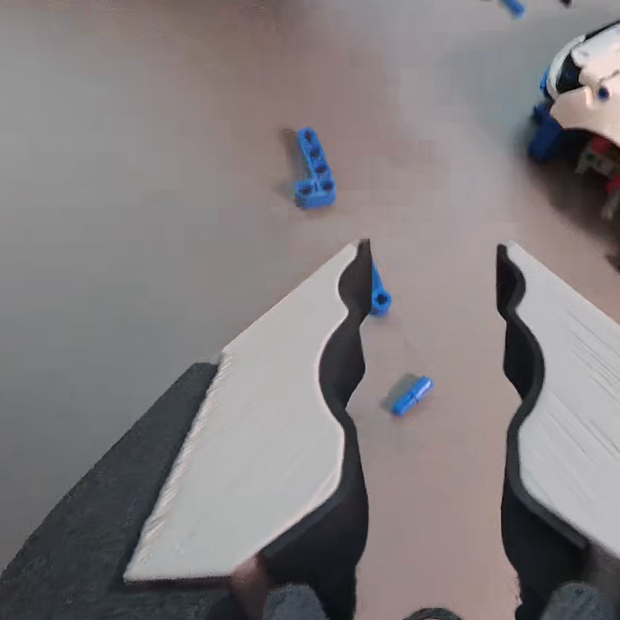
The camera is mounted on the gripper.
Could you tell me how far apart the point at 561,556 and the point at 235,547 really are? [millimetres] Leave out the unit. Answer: 40
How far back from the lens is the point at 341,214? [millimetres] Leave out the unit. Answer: 209
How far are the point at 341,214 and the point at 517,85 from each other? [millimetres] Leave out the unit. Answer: 113
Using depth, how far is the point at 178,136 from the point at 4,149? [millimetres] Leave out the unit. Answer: 55
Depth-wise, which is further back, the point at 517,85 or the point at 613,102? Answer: point at 517,85
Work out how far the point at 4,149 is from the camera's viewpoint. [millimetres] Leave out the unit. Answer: 216
